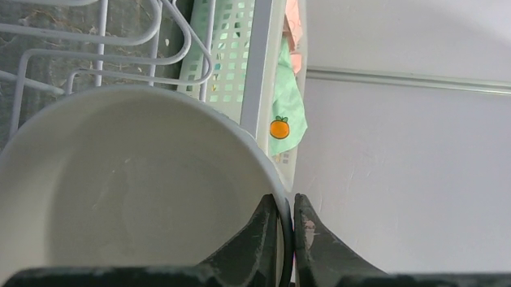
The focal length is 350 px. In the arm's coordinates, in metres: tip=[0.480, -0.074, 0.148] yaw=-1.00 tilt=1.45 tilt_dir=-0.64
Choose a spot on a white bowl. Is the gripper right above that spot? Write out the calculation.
White bowl: pixel (123, 195)
Where the gripper would land: (114, 187)
Error right in the image ~ 0.001 m
Error up in the image ~ -0.006 m
Image right, in the arm's axes = (cos(yaw), sin(yaw)) = (cos(-1.00), sin(-1.00)) = (0.540, -0.841)
Image up, in the arm's axes = (-sin(yaw), cos(yaw)) = (0.841, 0.540)
Move = error right * image right + error up * image up = 0.001 * (0.540, -0.841) + (-0.006) * (0.841, 0.540) = (-0.005, -0.004) m
Goal = tip + move = (0.480, -0.074) + (-0.005, -0.004) = (0.475, -0.078) m
Distance to move = sqrt((-0.005)**2 + (-0.004)**2) = 0.006 m
Lined up (within 0.02 m)? 0.006 < 0.02, so yes
